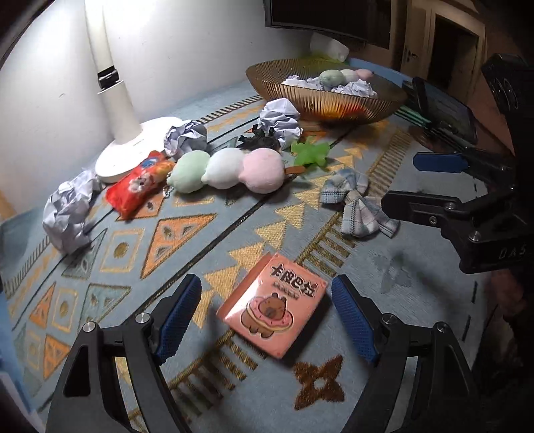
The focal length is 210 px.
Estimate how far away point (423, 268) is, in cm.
13.3
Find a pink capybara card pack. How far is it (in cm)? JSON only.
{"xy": [274, 305], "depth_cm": 10.9}
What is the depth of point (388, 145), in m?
0.244
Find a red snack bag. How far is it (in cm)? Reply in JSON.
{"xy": [139, 185], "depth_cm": 17.9}
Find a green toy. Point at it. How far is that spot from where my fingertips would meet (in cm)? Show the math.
Where the fingertips would meet: at (264, 275), depth ≈ 13.1 cm
Green toy: at (310, 153), depth ≈ 20.4 cm
Forward = object depth - fingertip depth = 20.4 - 13.1 = 7.3 cm
Right of the fingertips ≈ 4.9 cm
Down from the fingertips ≈ -10.7 cm
Distance = sqrt(forward^2 + right^2 + down^2) = sqrt(7.3^2 + 4.9^2 + (-10.7)^2) = 13.8 cm
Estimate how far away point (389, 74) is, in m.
0.397
